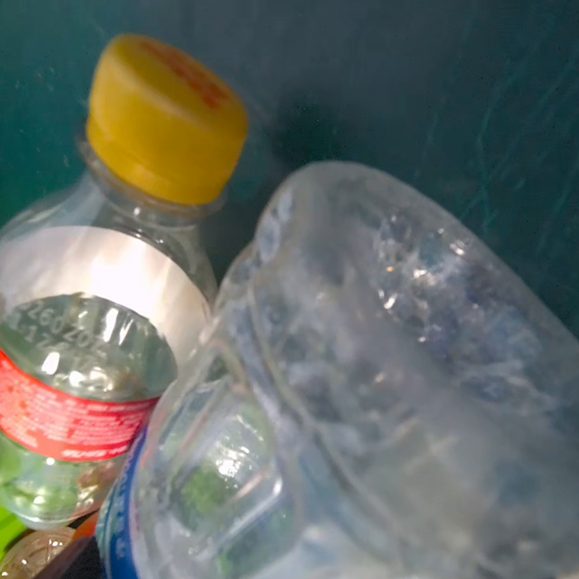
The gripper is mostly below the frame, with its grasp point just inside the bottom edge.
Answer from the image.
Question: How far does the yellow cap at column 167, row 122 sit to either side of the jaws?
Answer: Left: 19 mm

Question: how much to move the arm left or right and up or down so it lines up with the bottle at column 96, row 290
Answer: Left: 39 mm; up: 53 mm

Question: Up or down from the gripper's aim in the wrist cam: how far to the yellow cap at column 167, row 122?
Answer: Up: 86 mm

